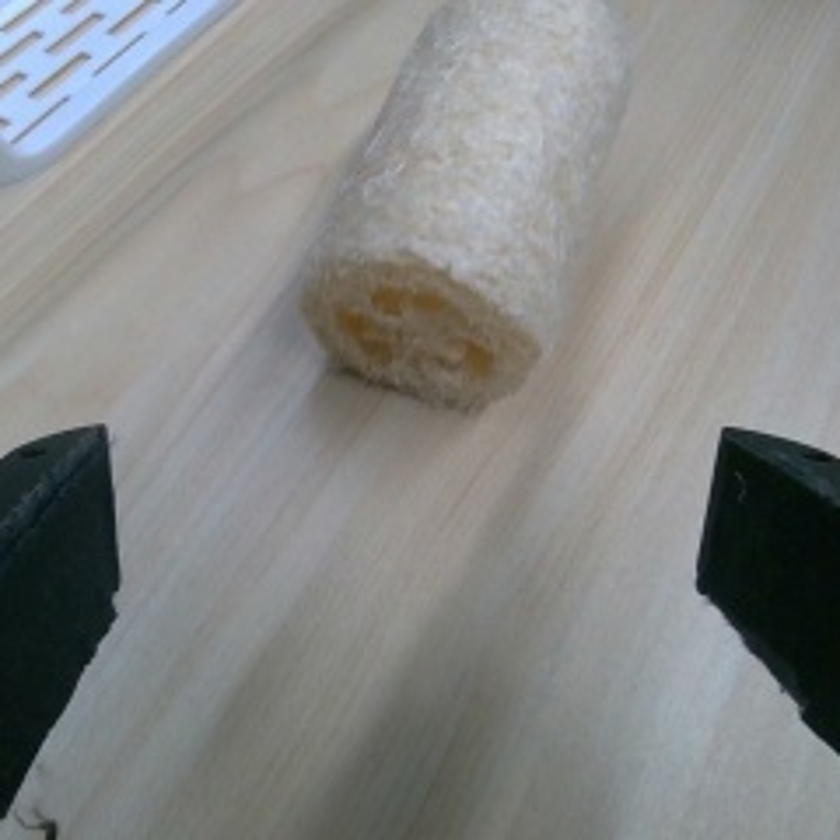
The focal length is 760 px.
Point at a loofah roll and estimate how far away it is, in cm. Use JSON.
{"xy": [477, 187], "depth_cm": 12.8}
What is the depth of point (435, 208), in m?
0.13
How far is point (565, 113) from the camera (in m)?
0.14
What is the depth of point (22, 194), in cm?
18.9
